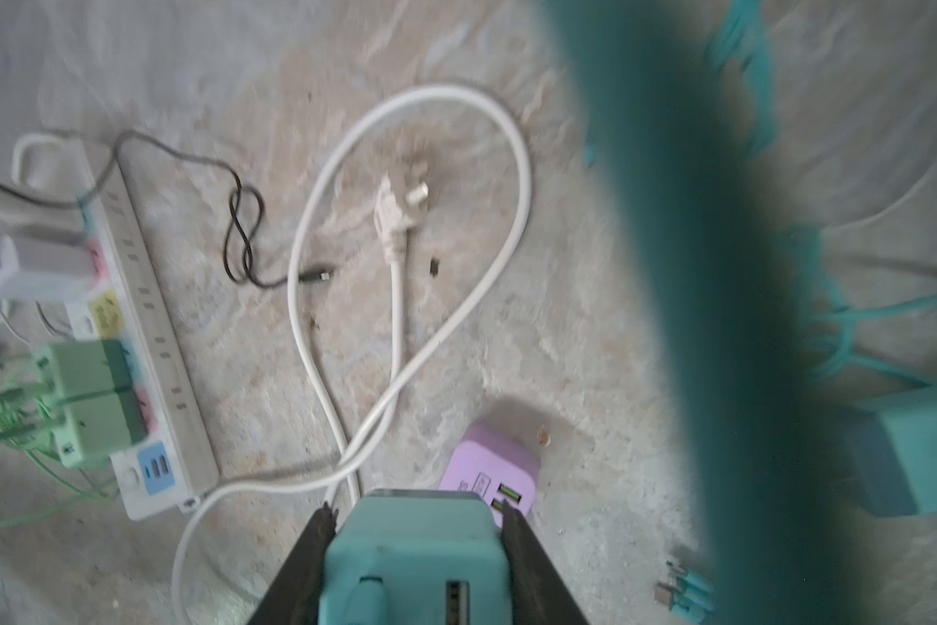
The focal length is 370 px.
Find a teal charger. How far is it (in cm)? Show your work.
Pixel: (415, 555)
Edge pixels: (325, 557), (507, 557)
Size in the image = 507 - 325 = 182 px
True size ≈ 3.8 cm
Distance from the camera = focal length * true size / size in the image = 370 * 3.8 / 182 = 7.7 cm
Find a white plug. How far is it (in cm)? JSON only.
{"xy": [400, 209], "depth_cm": 22.1}
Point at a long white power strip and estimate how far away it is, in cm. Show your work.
Pixel: (166, 470)
Edge pixels: (86, 205), (176, 505)
Size in the image = sqrt((176 - 86)^2 + (505 - 205)^2) = 313 px
True size ≈ 24.5 cm
Distance from the camera = focal length * true size / size in the image = 370 * 24.5 / 313 = 29.0 cm
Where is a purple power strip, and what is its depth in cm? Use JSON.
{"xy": [495, 466], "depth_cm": 20.7}
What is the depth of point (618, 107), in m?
0.208
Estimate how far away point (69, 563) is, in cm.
39.0
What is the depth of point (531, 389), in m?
0.228
